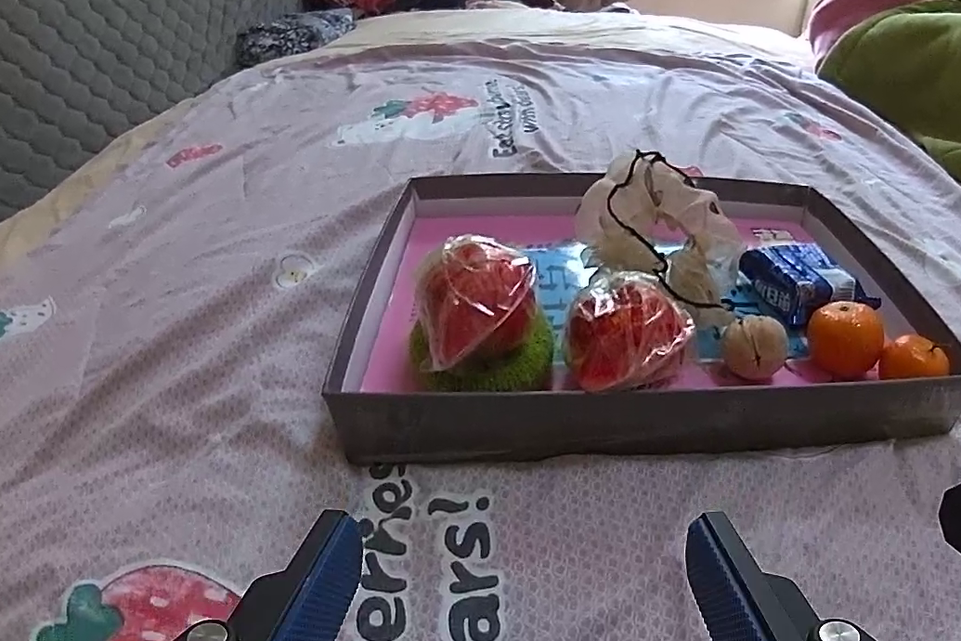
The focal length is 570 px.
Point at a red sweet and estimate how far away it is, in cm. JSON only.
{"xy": [474, 288], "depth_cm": 21.6}
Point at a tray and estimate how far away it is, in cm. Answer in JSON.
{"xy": [381, 409], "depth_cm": 21.0}
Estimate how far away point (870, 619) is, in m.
0.160
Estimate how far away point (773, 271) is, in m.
0.293
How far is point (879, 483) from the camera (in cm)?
20.6
